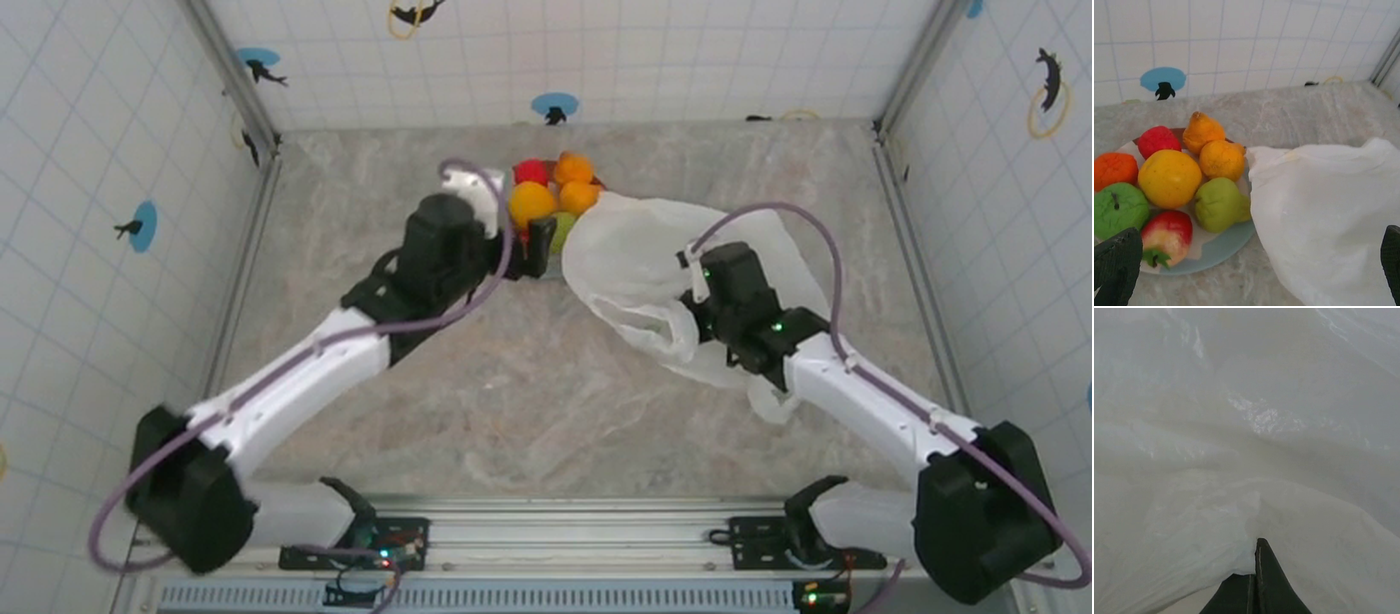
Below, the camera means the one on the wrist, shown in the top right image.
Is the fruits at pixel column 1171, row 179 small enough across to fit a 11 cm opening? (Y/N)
Y.
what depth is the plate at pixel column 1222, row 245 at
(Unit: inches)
13.3 in.
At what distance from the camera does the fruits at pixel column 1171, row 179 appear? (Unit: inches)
12.1 in.
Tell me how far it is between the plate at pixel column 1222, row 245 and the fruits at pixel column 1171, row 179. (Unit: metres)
0.113 m.
